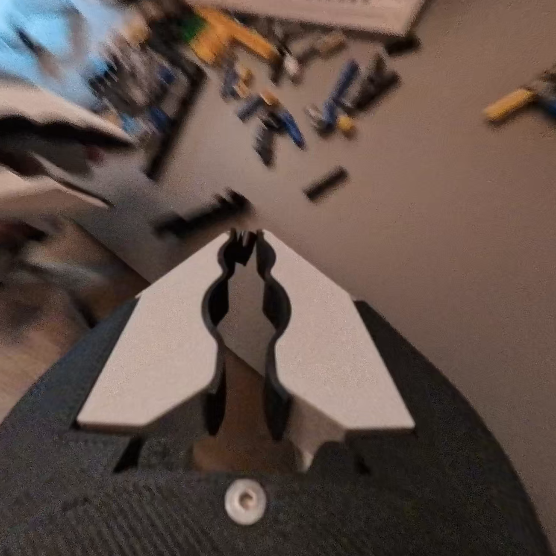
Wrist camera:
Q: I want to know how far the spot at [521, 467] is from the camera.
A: Estimated at 14cm.
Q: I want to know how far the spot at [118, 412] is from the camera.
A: Estimated at 6cm.
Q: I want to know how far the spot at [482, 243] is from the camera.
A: Estimated at 16cm.
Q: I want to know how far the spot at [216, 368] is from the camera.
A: Estimated at 7cm.
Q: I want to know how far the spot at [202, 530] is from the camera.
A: Estimated at 5cm.
